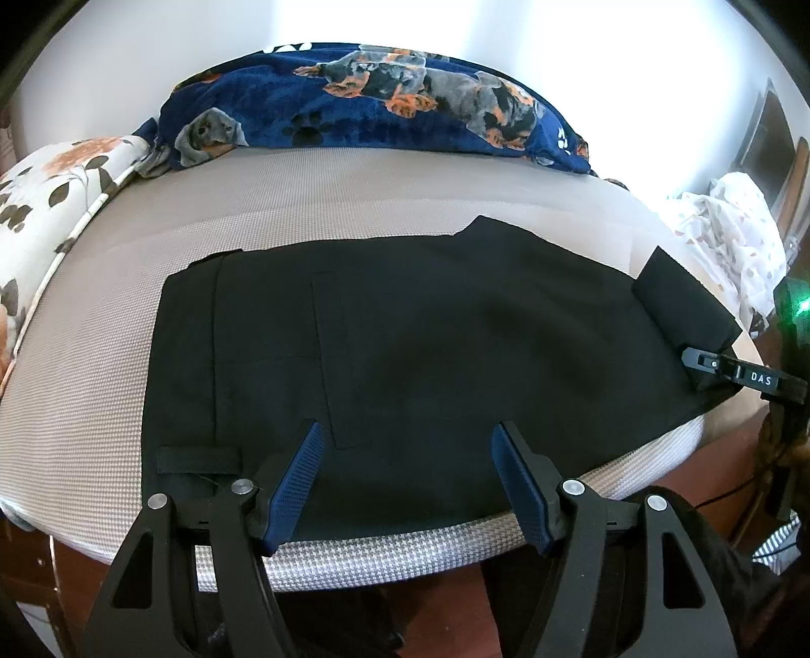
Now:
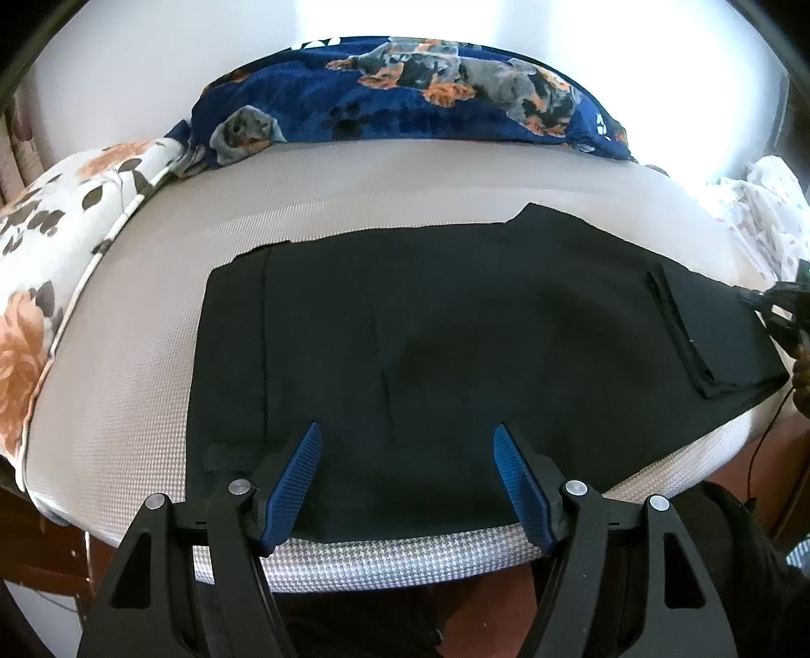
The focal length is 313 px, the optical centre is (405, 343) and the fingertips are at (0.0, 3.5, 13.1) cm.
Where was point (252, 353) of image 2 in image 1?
[200, 359]
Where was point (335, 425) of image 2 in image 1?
[282, 429]
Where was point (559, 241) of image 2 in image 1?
[508, 254]
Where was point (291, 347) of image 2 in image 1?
[237, 354]
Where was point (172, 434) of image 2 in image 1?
[128, 437]
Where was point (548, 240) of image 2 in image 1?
[498, 252]
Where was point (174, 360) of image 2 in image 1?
[129, 363]
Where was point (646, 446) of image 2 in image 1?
[593, 451]
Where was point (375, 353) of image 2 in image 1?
[318, 362]
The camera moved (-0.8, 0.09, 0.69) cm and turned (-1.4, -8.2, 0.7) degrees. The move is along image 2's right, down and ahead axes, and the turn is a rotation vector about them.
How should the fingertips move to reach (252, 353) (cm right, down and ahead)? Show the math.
Match in image 1: (200, 359)
Lens distortion: too large to triangulate
Estimated depth ≈ 15.6 cm
Right of the camera ≈ -8.3 cm
Down from the camera ≈ 0.6 cm
Offset = (right, down, depth) - fingertips = (-8.3, 0.6, 15.6) - (0.0, 3.5, 13.1) = (-8.3, -2.9, 2.5) cm
Between the fingers? no
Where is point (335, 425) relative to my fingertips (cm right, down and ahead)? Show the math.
Match in image 1: (282, 429)
Lens distortion: small
Corrected for the turn = (282, 429) rotated by (1.4, 8.2, -0.7) degrees = (333, 418)
Parallax in y = 418 - 425 = -7 px, too small to triangulate
Estimated depth ≈ 14.2 cm
Right of the camera ≈ -3.3 cm
Down from the camera ≈ 3.9 cm
Offset = (right, down, depth) - fingertips = (-3.3, 3.9, 14.2) - (0.0, 3.5, 13.1) = (-3.3, 0.4, 1.1) cm
Between the fingers? maybe
